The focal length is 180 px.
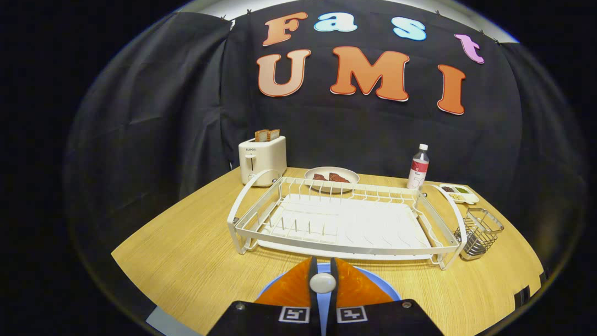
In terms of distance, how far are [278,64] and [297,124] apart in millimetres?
377

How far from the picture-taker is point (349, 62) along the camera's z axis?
0.65 meters

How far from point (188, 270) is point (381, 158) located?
0.81 meters

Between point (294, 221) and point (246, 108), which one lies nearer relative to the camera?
point (294, 221)

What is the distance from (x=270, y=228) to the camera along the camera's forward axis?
35.8cm

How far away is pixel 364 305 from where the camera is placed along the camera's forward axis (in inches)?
2.20

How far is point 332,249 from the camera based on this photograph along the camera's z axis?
23.0cm

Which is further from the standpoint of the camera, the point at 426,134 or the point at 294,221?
the point at 426,134

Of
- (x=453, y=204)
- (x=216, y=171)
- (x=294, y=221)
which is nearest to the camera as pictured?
(x=453, y=204)

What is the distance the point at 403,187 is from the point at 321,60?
28.53 inches

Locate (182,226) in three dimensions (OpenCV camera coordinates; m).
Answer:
(-0.290, 0.149, 0.352)

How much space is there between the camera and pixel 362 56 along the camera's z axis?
0.62 metres

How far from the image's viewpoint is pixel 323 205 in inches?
17.69

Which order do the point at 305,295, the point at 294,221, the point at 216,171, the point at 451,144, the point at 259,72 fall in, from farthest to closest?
the point at 216,171, the point at 259,72, the point at 451,144, the point at 294,221, the point at 305,295

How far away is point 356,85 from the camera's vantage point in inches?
26.68

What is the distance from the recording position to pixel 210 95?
0.79 m

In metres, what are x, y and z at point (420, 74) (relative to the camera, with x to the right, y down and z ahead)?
(0.514, -0.511, 0.561)

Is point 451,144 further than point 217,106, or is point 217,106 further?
point 217,106

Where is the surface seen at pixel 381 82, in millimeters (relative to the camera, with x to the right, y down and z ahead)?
(337, -436, 639)

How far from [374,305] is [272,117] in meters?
0.89

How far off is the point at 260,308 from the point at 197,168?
0.89 metres

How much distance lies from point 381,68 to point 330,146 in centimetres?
48.4

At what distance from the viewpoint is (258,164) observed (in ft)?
1.79
